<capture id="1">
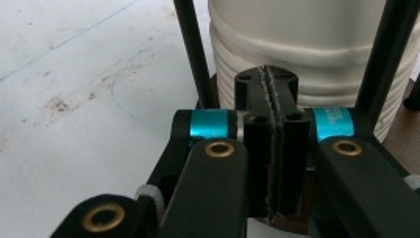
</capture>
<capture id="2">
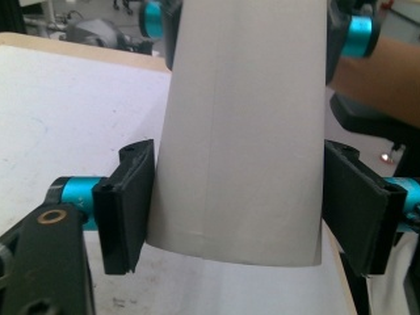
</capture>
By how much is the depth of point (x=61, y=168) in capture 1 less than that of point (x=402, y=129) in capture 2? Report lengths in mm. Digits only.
172
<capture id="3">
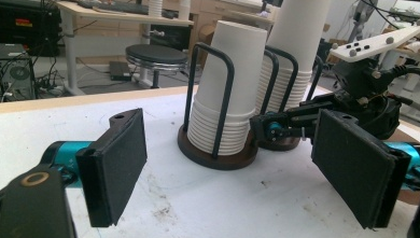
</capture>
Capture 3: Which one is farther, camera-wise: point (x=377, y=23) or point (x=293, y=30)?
point (x=377, y=23)
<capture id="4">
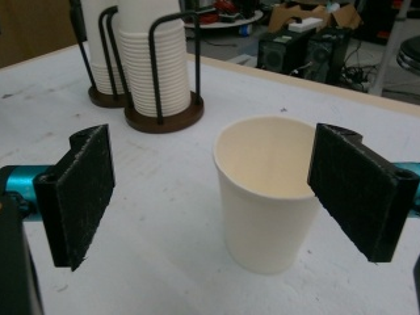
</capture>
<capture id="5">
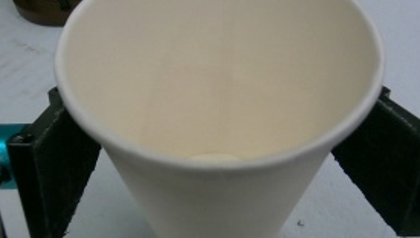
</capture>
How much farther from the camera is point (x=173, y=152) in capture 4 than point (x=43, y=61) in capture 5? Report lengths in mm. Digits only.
100
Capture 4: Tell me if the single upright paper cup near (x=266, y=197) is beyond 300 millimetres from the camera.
nope
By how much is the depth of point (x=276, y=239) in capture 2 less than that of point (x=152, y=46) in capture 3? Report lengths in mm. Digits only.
1162
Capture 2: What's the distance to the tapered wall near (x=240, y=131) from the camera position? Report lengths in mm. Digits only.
91
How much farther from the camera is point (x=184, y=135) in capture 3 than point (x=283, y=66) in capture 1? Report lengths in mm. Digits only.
212
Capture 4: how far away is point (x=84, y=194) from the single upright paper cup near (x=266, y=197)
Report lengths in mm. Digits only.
86
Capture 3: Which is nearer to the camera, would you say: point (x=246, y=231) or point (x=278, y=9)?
point (x=246, y=231)
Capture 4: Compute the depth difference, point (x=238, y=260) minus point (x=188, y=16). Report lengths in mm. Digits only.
-88
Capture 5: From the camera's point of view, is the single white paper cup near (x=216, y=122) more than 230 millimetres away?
nope
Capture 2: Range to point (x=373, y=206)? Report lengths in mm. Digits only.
76
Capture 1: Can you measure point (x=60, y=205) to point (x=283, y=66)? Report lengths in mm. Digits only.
111
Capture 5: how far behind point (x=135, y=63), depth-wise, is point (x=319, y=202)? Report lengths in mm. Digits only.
53
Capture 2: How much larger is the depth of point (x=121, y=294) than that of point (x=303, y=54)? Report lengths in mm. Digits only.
97
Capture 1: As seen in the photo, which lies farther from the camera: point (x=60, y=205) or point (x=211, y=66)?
point (x=211, y=66)
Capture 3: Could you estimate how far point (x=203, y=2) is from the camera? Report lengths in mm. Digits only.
2695
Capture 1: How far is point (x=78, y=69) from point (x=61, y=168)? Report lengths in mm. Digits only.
72
